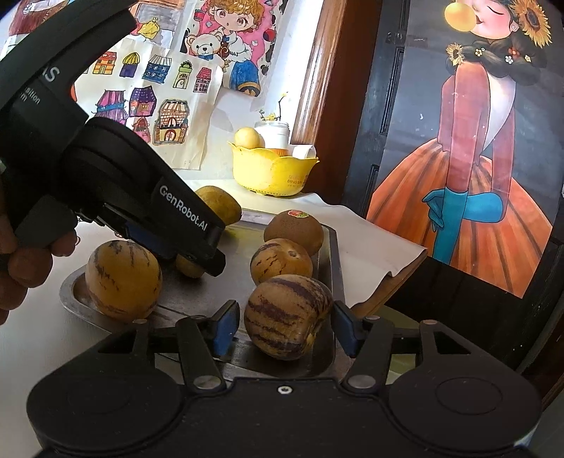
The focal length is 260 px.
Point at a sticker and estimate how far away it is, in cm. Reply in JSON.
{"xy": [296, 214], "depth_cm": 27.4}
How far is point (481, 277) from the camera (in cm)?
62.0
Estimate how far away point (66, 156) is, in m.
0.066
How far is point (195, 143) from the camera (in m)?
0.542
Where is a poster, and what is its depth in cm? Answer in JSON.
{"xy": [469, 185], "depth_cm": 60.2}
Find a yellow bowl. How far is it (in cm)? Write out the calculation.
Location: (259, 169)
Edge pixels: (233, 166), (306, 179)
Size in the image = sqrt((306 - 233)^2 + (179 - 166)^2) = 74 px
Physical size ≈ 16.2 cm
Depth = focal length * physical size / size in the image = 260 * 16.2 / 74 = 56.9 cm
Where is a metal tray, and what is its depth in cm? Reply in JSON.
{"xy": [185, 296], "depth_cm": 18.8}
